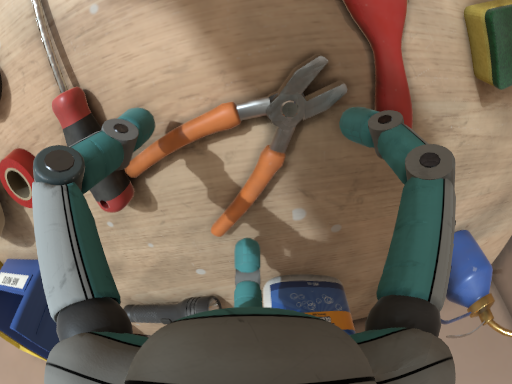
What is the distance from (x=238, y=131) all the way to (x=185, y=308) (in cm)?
24.0

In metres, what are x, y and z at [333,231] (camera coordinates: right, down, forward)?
(0.079, 0.040, 0.245)

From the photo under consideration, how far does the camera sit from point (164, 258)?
0.870 ft

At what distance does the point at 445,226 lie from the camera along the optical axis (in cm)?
6.3

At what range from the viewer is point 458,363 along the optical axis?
0.276 meters

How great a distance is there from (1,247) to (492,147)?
0.720 m

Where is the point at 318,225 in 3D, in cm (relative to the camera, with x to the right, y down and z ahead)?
(6.1, 3.3, 23.9)

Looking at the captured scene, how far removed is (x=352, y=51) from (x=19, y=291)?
0.475 m

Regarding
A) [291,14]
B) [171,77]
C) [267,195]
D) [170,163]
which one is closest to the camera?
[291,14]

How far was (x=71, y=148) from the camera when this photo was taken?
3.20 inches

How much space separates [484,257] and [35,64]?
51.1cm

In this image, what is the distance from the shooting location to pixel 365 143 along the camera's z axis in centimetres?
12.9

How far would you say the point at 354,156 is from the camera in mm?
191

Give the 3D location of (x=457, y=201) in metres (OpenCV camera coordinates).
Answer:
(0.237, 0.011, 0.229)

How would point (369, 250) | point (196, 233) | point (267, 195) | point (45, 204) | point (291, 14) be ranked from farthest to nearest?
point (369, 250)
point (196, 233)
point (267, 195)
point (291, 14)
point (45, 204)

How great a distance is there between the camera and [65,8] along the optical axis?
10.5 centimetres

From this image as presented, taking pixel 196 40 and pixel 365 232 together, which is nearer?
pixel 196 40

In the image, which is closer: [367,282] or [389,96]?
[389,96]

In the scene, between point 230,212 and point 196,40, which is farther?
point 230,212

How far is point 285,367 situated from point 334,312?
26.7 cm

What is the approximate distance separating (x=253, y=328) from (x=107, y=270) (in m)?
0.057

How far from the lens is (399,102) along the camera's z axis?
0.483ft

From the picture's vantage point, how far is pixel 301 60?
145 mm
